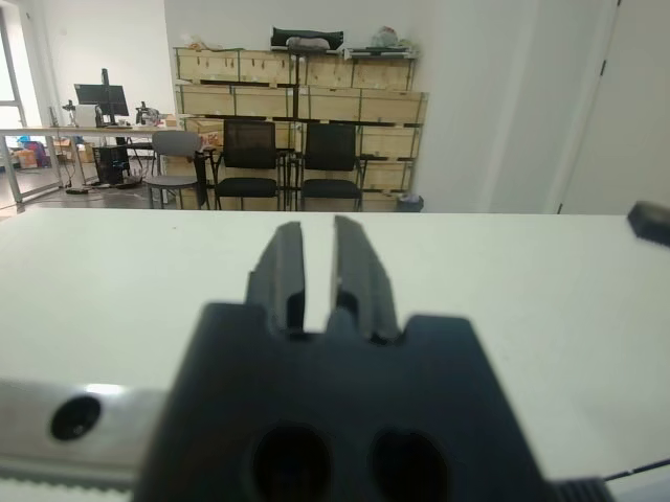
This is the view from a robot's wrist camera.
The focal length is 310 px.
How much extra depth does point <232, 105> have over point <633, 85>? A rough figure will do.
about 89 cm
Could you check if point <40, 45> is closer to the camera than 700 cm?
yep
Give the 3D distance separating point <232, 105> and point <253, 227>. A rough figure will do.
about 250 cm
Need depth of point <113, 306> from the camera. A rough figure will do.
about 32 cm
distance from camera to point <253, 227>? A rough figure will do.
about 56 cm
